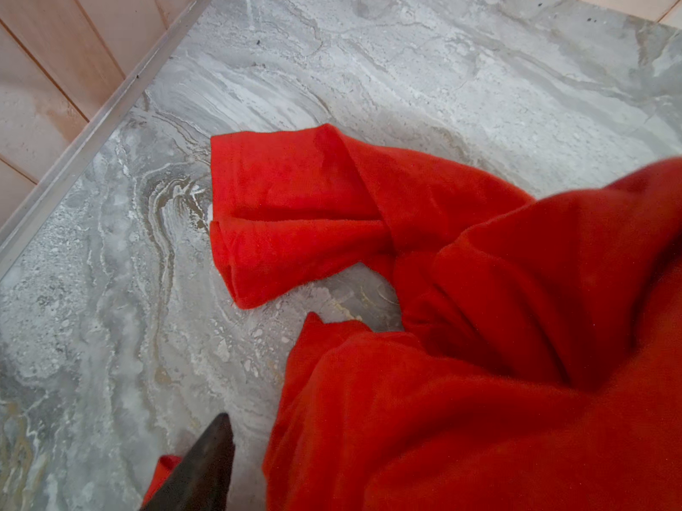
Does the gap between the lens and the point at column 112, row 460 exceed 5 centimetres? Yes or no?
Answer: yes
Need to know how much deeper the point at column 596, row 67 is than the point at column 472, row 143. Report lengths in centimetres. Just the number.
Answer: 3.6
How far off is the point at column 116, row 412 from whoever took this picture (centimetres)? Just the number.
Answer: 13.7
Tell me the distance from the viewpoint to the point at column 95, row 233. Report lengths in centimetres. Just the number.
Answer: 16.6
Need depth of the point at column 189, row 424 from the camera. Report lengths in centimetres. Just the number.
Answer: 13.9
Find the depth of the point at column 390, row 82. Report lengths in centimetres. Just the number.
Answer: 22.6
